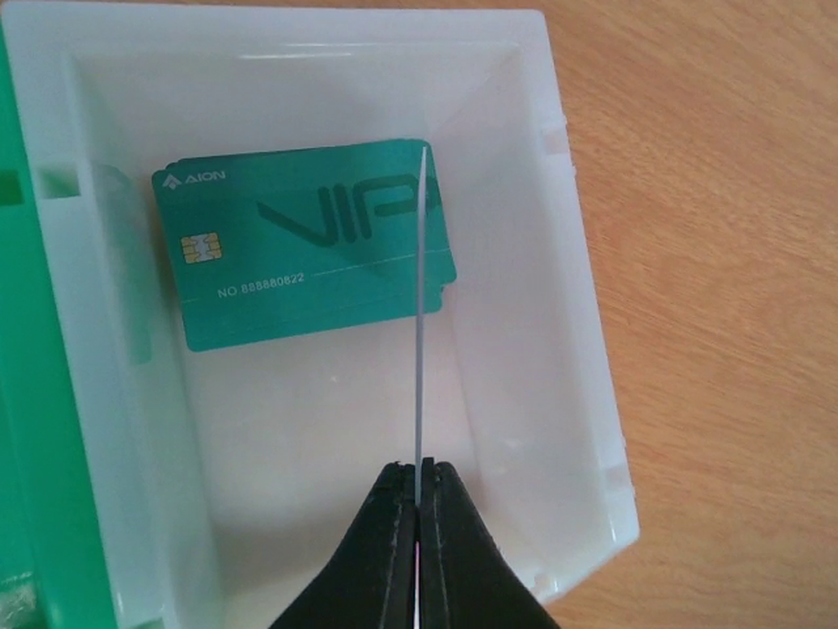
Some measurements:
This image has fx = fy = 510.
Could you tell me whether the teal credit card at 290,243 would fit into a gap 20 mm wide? Nope
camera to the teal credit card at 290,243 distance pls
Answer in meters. 0.168 m
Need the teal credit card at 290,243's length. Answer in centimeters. 9.2 cm
